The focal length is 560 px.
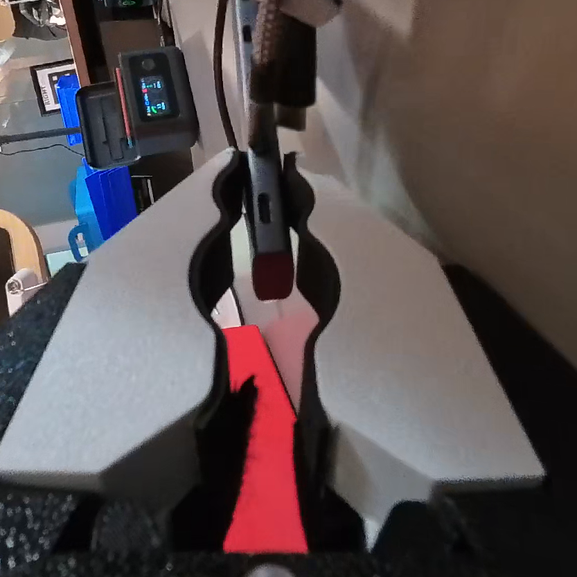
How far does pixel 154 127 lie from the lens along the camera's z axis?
403 millimetres

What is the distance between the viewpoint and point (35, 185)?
12.657ft

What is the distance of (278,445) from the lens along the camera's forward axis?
0.873 ft

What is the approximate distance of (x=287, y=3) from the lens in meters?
0.103

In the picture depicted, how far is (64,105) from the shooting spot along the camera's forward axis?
1854mm

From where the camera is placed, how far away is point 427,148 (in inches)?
4.11

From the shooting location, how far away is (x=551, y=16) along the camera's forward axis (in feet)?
0.222
